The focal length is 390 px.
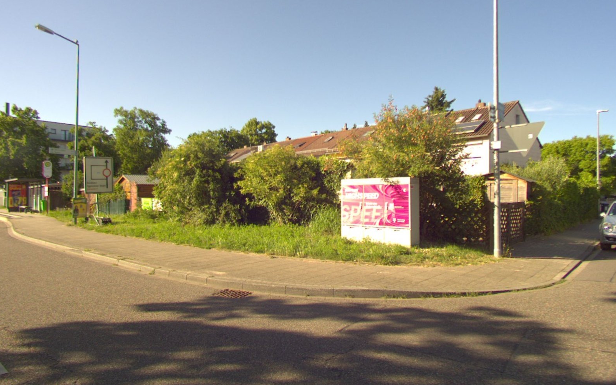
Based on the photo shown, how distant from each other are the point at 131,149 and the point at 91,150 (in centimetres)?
596

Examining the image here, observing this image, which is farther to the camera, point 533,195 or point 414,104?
point 533,195

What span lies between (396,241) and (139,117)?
2124 inches

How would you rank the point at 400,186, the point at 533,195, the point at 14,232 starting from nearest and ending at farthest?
the point at 400,186 < the point at 533,195 < the point at 14,232

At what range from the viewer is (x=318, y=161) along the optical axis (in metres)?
13.3

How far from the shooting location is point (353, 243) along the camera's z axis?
1010 cm

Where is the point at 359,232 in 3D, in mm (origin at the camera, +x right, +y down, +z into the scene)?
(1342, 1006, 10287)

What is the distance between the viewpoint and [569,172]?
15.6 m

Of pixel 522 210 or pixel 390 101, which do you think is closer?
pixel 390 101

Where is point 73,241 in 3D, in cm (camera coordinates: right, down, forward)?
(-723, 148, 1161)

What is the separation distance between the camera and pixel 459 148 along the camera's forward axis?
10268mm

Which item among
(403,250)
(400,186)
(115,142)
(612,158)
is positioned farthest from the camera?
(115,142)

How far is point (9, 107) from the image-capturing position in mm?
46508

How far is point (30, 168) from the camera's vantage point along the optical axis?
133ft

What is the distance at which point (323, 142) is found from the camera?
41667 mm

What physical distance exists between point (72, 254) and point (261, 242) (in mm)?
5089

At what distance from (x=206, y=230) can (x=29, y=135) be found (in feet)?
153

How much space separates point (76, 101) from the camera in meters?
17.4

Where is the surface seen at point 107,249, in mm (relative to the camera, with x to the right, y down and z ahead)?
(-5300, 1471, 9991)

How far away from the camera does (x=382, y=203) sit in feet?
32.4

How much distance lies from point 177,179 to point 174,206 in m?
1.46

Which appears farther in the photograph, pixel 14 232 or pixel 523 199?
pixel 14 232

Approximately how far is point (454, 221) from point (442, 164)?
152 cm
